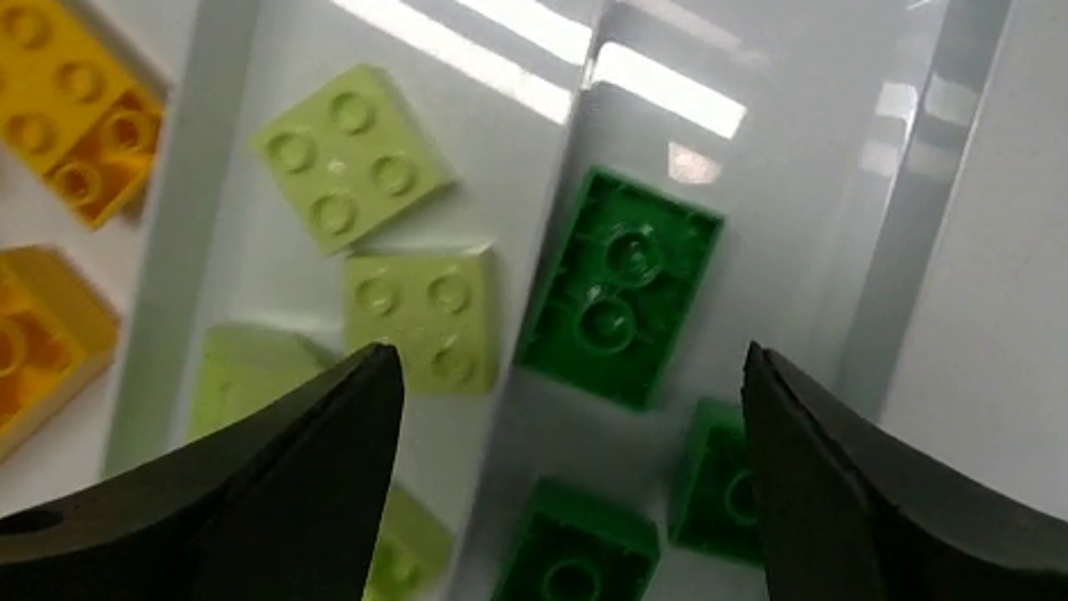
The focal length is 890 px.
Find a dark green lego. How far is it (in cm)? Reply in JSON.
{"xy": [714, 514], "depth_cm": 20.0}
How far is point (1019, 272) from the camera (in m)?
0.22
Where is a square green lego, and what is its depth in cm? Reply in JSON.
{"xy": [348, 159], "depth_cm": 19.2}
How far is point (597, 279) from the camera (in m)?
0.20
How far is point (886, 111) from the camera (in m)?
0.21
